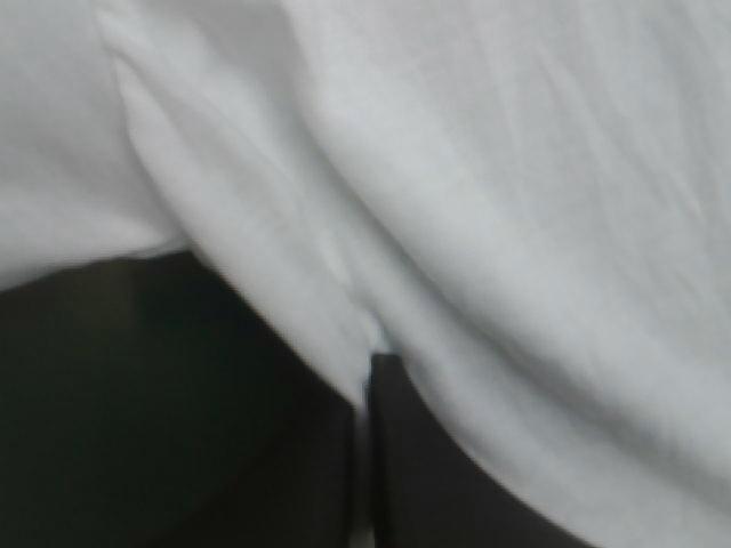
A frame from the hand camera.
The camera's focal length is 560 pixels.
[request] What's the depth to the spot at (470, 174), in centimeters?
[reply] About 10.4 centimeters.
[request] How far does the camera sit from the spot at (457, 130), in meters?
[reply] About 0.104 meters.
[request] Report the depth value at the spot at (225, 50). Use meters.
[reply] About 0.100 meters.
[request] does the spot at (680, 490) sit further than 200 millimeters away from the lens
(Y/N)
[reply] N.
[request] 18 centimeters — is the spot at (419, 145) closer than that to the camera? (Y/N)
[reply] Y.
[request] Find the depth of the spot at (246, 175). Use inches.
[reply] About 4.1 inches.
